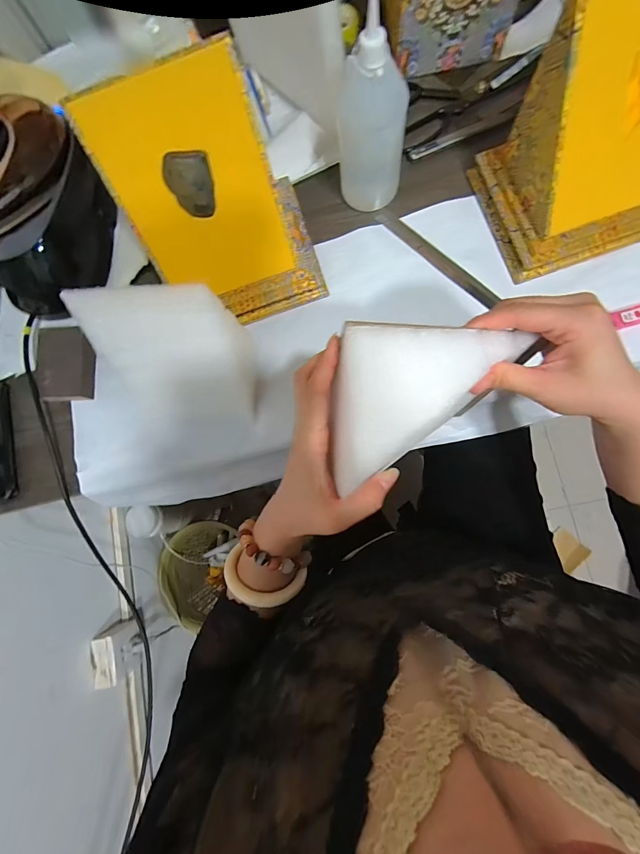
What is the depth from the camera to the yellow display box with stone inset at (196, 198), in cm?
39.1
